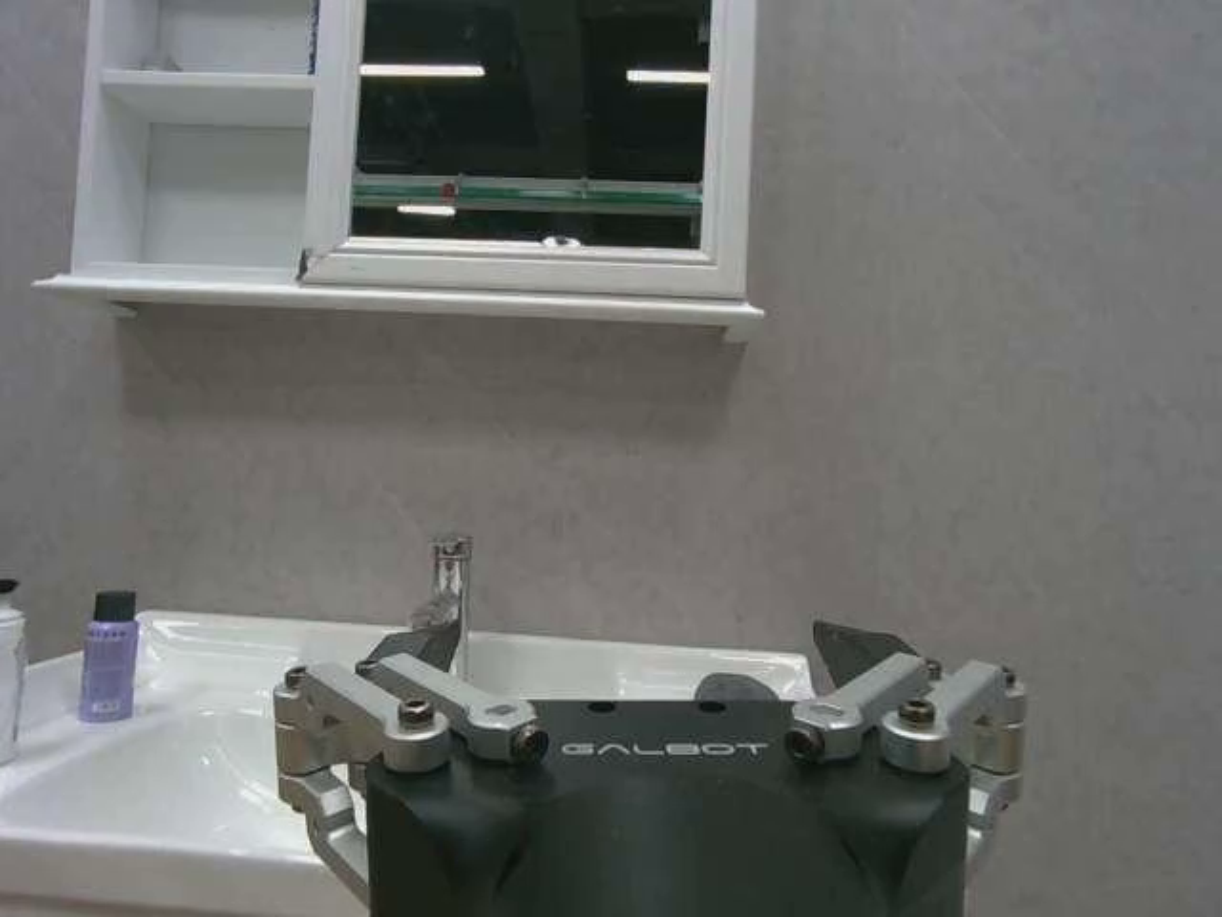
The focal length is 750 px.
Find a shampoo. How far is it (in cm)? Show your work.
Location: (111, 658)
Edges: (105, 720), (115, 590)
Span in pixels = √((115 - 105)² + (720 - 590)²) = 130 px
True span ≈ 12.3 cm
Distance = focal length × true span / span in pixels = 750 × 12.3 / 130 = 71.0 cm
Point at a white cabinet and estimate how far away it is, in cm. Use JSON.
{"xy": [210, 184], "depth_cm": 92.3}
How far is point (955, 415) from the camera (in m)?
0.863
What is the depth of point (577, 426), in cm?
89.1
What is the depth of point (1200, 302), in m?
0.845
